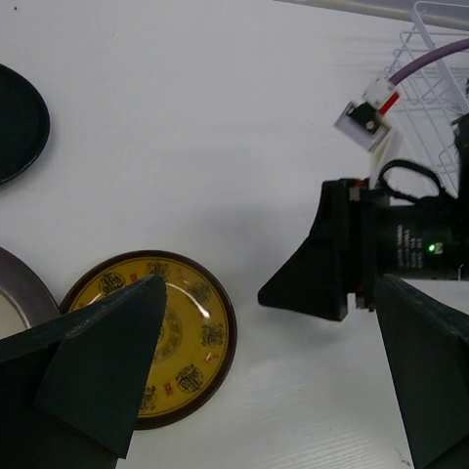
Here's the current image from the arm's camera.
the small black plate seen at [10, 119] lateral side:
Left.
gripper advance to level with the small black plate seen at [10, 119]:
23 centimetres.
